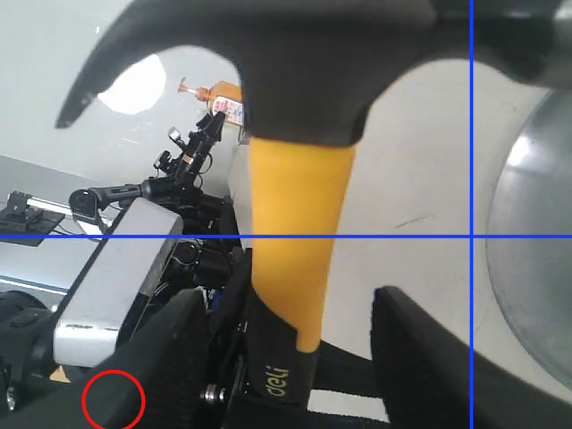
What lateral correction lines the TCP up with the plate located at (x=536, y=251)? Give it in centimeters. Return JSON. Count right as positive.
{"right_cm": 15.3}
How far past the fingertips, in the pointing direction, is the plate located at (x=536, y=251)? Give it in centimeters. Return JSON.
{"answer_cm": 13.9}
